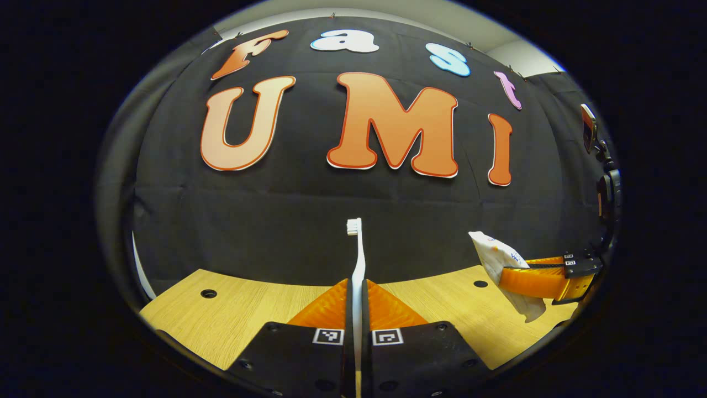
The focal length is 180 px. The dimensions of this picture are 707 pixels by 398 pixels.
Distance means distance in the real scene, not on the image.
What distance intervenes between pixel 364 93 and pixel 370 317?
520mm

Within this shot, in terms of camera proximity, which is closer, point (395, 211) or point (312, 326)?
point (312, 326)

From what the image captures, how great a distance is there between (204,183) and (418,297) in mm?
780

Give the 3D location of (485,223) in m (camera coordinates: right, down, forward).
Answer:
(0.491, 0.094, 0.512)

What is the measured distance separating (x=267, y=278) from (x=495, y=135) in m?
0.982

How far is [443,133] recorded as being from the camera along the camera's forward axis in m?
0.427

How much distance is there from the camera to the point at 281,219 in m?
0.447

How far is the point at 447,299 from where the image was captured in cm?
39.3

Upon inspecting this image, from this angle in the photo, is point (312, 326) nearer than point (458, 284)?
Yes

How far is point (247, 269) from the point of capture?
0.459m

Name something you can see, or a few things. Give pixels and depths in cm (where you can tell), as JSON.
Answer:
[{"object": "wooden desktop", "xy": [242, 310], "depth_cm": 30.7}, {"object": "white toothbrush", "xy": [359, 270]}]

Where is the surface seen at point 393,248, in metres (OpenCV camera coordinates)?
(0.120, 0.162, 0.496)

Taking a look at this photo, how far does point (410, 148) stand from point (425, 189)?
0.453ft

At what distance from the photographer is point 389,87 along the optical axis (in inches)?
15.92

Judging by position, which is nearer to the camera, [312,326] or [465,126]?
[312,326]

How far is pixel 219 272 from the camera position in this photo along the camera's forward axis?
0.444 m

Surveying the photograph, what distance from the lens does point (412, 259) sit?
513 mm

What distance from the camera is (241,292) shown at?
0.387 m
